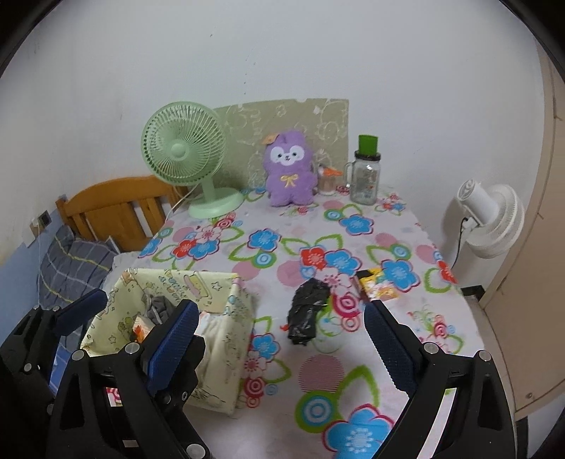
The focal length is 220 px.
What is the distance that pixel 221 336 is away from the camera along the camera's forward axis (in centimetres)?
19.2

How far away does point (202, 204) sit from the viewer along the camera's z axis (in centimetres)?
60.2

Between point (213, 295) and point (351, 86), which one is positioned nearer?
point (213, 295)

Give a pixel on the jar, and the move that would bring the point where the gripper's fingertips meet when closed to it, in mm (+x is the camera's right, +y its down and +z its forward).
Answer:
[364,182], offset (220, -192, 396)

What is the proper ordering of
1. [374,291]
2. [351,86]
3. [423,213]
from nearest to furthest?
[374,291], [351,86], [423,213]

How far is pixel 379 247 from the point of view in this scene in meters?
0.418

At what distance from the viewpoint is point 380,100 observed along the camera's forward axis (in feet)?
1.634

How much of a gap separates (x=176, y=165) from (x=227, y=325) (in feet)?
1.312

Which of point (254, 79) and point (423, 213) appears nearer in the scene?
point (254, 79)

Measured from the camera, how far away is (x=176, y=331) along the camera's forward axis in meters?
0.080

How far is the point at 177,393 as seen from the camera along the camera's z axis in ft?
0.220

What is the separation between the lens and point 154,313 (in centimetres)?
26.1

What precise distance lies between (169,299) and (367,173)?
0.521 metres

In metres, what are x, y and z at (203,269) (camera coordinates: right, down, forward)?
(-0.152, 0.055, 0.413)

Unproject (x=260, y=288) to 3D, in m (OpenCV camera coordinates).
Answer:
(-0.035, 0.079, 0.363)

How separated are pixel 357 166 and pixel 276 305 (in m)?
0.406

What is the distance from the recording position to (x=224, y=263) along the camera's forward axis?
0.421 meters

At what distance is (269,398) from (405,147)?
74.3 cm
